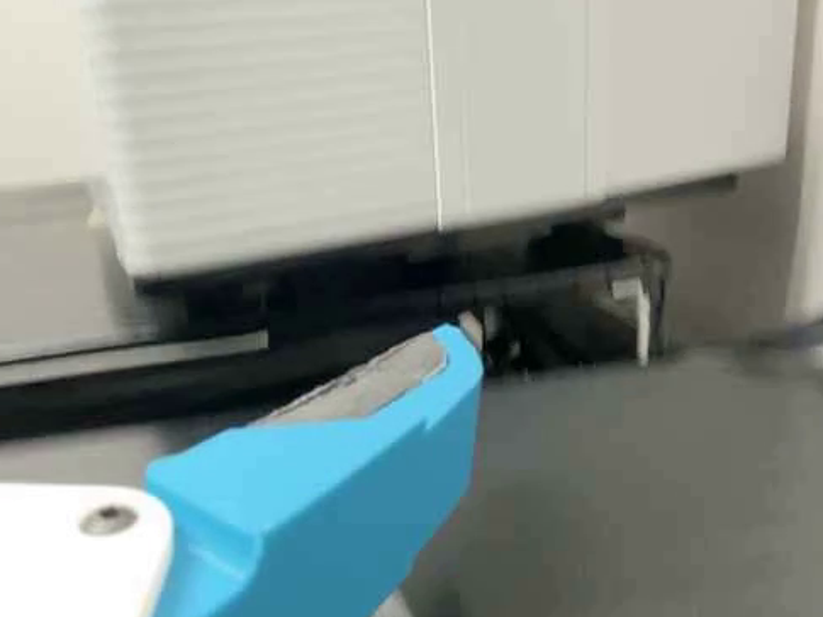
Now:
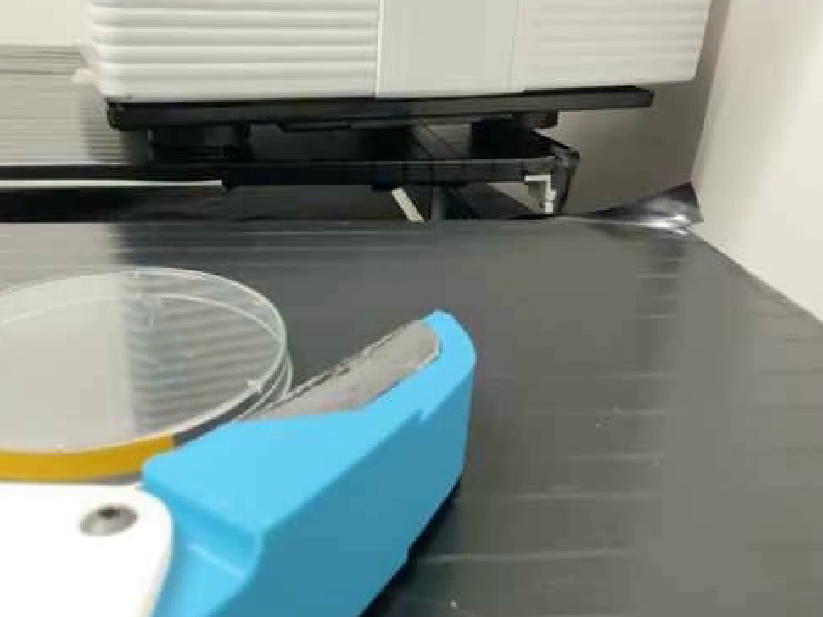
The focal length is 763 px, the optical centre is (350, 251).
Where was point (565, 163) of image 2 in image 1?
[656, 269]
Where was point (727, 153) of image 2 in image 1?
out of view
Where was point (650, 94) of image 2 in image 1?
[733, 176]
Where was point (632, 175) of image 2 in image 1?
[717, 265]
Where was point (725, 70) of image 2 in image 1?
[819, 145]
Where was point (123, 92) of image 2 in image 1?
[154, 265]
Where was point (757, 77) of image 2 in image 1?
out of view
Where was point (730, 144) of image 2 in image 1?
out of view
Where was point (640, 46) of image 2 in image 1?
[724, 132]
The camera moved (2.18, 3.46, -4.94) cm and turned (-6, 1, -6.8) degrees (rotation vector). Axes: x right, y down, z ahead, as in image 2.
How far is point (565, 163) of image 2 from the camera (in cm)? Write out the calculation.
In image 1: (656, 269)
Lens distortion: small
Without the rotation = (656, 269) rotated by (6, -1, 6.8) degrees = (641, 224)
Disparity in x = 641 - 565 = 76 px
Pixels from centre = 641 - 350 = 291 px
Depth = (focal length * move right - pixels from centre * move ahead) / disparity = (763 * 2.18 - 291 * (-4.94)) / 76 = (1663.34 - (-1437.54)) / 76 = 3100.88 / 76 = 40.8 cm
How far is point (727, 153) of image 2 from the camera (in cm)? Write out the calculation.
In image 1: out of view, so can't triangulate
Estimated depth: about 41.7 cm
